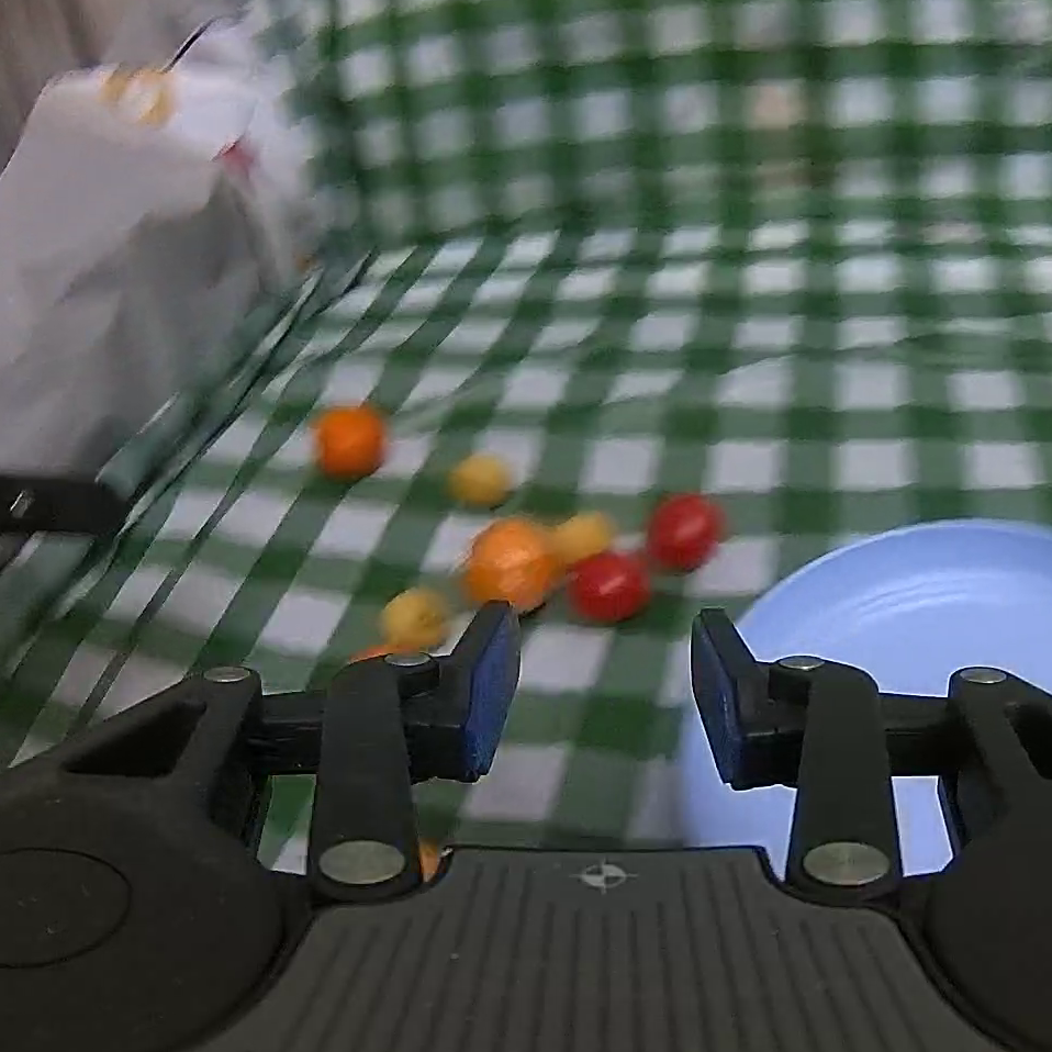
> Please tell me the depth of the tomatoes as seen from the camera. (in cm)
~34.4 cm.
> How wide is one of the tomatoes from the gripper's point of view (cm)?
~3.7 cm.
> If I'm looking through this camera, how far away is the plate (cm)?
~30.9 cm.
